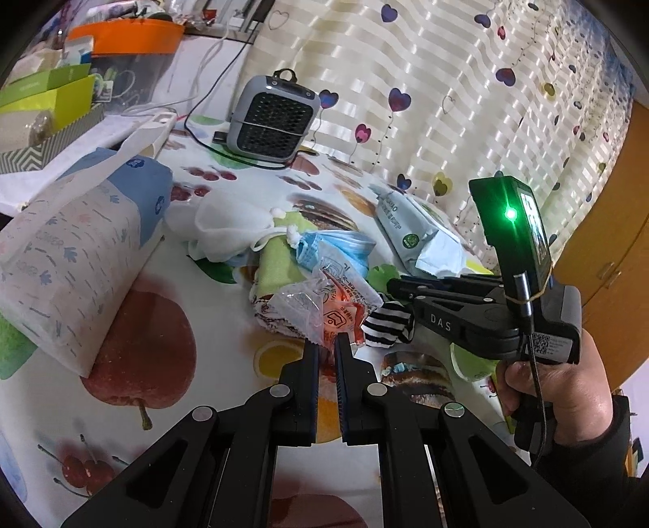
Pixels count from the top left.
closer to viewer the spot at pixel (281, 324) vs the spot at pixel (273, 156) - The spot at pixel (281, 324).
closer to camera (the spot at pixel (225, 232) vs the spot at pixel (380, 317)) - The spot at pixel (225, 232).
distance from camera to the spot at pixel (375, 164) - 61.2 cm.
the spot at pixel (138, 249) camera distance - 12.6 cm.
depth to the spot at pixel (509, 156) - 57.9 cm.
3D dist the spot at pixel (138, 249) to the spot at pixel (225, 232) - 6.1 cm.
